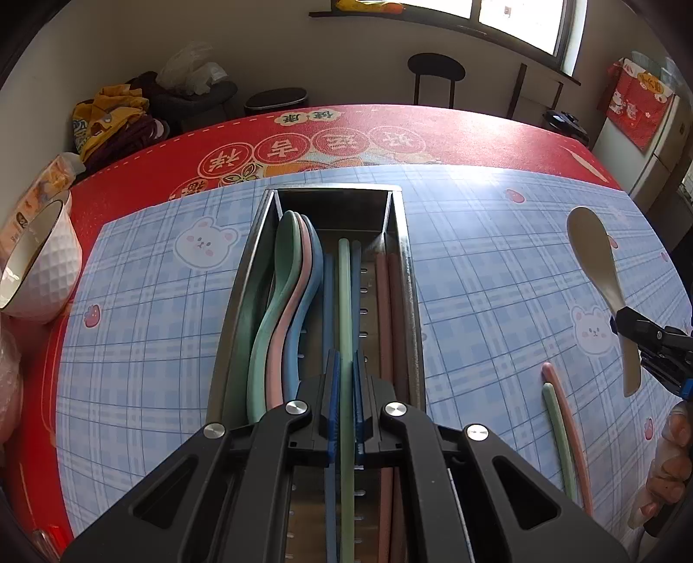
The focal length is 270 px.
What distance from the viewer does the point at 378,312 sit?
16.8cm

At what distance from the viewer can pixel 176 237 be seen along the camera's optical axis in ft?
0.68

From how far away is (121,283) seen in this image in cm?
18.1

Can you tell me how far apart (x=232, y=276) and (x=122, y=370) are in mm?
117

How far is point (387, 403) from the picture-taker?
3.08 inches

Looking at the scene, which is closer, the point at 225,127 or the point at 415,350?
the point at 415,350

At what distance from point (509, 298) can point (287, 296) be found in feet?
0.53

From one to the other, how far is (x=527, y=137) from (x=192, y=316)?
1.903 ft

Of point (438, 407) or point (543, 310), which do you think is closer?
point (438, 407)

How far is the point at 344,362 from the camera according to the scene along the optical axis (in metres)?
0.12

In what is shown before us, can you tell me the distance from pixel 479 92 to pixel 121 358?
4.969 ft

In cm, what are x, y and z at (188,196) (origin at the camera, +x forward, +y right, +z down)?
(23.9, -16.8, -9.9)

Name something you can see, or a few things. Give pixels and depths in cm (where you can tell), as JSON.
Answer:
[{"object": "steel utensil tray", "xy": [401, 277], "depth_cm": 13.9}, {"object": "white bowl", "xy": [37, 277]}, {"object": "blue plaid cloth", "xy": [498, 282], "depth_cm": 18.4}, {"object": "stool", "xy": [436, 66]}, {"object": "pink chopstick", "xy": [572, 429]}, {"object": "green chopstick", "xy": [344, 303], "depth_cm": 14.3}]

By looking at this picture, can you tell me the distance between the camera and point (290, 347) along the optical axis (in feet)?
0.45

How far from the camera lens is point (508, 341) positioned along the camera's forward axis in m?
0.16

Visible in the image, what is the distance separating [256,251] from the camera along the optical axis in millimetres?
147

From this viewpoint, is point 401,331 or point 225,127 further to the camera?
point 225,127

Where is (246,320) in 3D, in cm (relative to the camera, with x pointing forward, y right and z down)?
(13.2, -5.1, 1.7)
